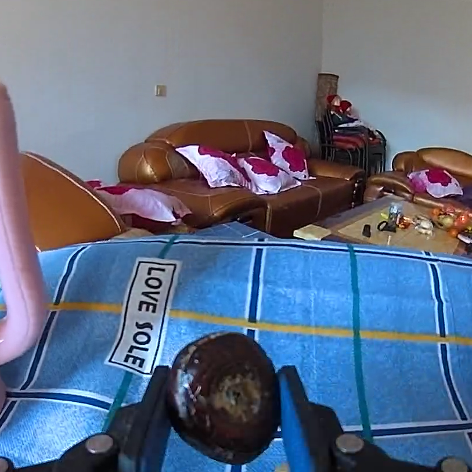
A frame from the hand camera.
### Test: the dark banded fruit seen at x=224, y=396 width greater than 7 cm?
Options: Yes | No
No

### How far apart, point to point, are the dark banded fruit seen at x=224, y=396 and the blue cloth seen at x=350, y=296?
Options: 40.2 cm | 19.3 cm | 84.0 cm
19.3 cm

